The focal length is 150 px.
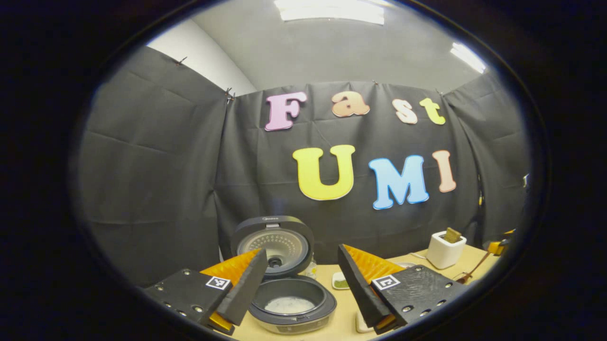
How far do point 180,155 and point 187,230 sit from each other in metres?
0.488

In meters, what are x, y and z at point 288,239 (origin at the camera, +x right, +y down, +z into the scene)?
(-0.045, 0.227, 0.407)

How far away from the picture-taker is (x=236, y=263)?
10.3 cm

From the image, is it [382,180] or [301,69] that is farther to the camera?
[301,69]

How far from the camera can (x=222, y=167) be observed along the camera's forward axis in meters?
0.924

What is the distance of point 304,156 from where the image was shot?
0.867 m

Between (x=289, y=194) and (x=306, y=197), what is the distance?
0.099 metres

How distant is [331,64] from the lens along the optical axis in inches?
72.12

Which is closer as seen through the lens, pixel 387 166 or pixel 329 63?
pixel 387 166

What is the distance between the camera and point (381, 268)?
3.28 inches

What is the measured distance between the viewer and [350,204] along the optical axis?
0.766 metres

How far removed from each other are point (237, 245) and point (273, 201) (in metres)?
0.497

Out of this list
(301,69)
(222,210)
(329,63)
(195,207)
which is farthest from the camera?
(301,69)

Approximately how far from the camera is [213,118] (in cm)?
94.4

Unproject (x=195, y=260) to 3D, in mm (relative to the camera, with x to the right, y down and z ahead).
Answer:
(-614, 570, 550)

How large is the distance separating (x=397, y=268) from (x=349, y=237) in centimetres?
75.4

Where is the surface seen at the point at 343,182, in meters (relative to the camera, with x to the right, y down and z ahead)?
(0.214, 0.063, 0.788)

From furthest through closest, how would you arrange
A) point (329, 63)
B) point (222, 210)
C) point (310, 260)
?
point (329, 63) → point (222, 210) → point (310, 260)

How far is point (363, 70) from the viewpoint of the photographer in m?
1.795

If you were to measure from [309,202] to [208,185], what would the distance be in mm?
650

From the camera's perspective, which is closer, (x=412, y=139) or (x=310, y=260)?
(x=310, y=260)

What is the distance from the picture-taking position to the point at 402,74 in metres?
1.568

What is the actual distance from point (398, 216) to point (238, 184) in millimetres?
973
